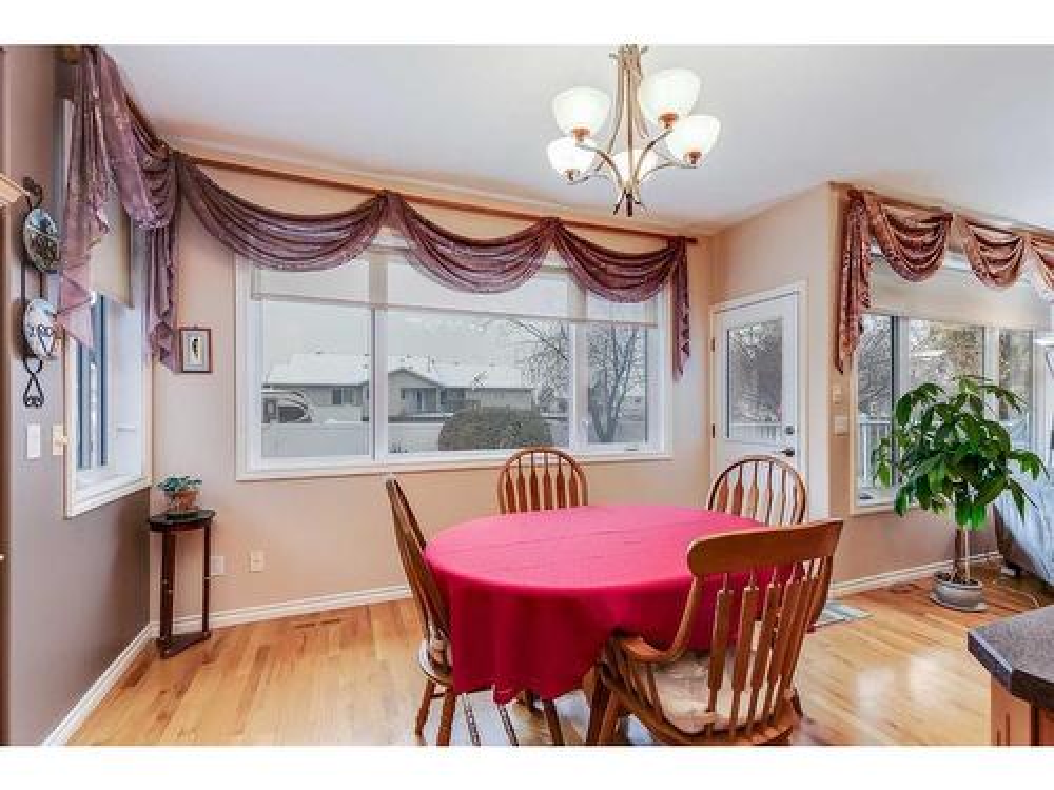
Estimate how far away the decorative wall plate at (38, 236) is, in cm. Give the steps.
Endpoints: (41, 207), (41, 272)
True size ≈ 20.7 cm
Apparent size = 272 - 207 = 65 px
Focal length ≈ 510 px
Depth = focal length × true size / apparent size = 510 × 20.7 / 65 = 162.4 cm
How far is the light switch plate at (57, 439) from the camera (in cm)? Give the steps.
Endpoints: (59, 423), (58, 456)
True size ≈ 11.0 cm
Apparent size = √((59 - 58)² + (456 - 423)²) = 33 px
Depth = focal length × true size / apparent size = 510 × 11.0 / 33 = 170.0 cm
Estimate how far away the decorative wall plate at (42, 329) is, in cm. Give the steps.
Endpoints: (37, 297), (42, 360)
True size ≈ 19.9 cm
Apparent size = √((42 - 37)² + (360 - 297)²) = 63 px
Depth = focal length × true size / apparent size = 510 × 19.9 / 63 = 161.1 cm
